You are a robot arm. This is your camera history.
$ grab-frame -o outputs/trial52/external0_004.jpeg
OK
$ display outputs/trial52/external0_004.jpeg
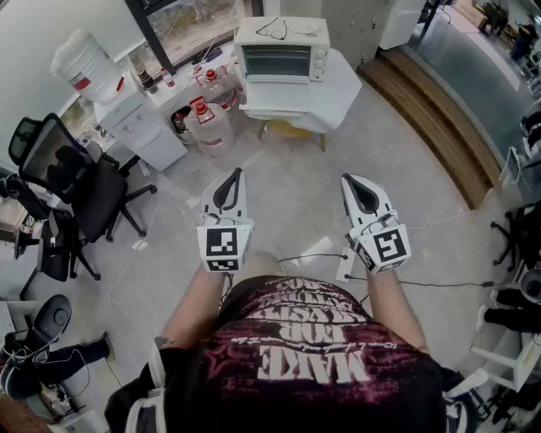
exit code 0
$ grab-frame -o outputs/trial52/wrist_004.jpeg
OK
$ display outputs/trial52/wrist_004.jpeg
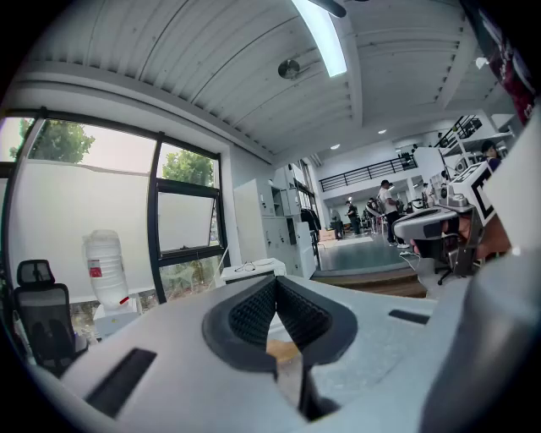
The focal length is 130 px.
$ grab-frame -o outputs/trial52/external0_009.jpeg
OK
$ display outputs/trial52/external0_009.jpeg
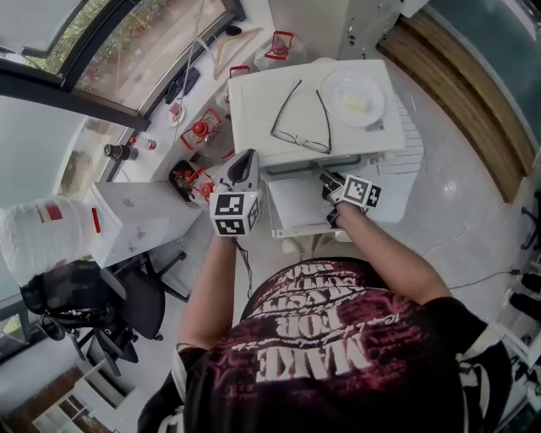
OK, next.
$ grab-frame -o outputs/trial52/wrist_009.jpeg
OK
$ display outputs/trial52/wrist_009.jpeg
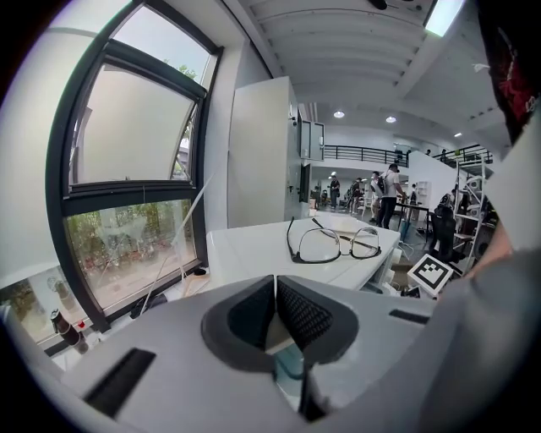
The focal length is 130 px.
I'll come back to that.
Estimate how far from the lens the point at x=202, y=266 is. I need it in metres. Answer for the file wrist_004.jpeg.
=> roughly 1.52m
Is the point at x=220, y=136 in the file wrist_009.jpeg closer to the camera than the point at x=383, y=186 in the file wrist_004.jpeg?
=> yes
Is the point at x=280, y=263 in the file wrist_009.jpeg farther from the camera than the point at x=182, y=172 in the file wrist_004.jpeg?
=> no
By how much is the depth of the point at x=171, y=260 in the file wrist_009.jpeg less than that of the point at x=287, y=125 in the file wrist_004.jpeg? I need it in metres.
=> 0.95m
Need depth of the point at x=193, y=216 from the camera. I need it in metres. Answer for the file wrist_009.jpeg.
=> roughly 0.97m
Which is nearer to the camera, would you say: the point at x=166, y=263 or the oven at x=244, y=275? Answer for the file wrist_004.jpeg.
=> the oven at x=244, y=275
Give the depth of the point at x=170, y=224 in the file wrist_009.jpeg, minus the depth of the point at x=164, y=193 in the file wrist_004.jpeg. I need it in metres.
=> -0.29m
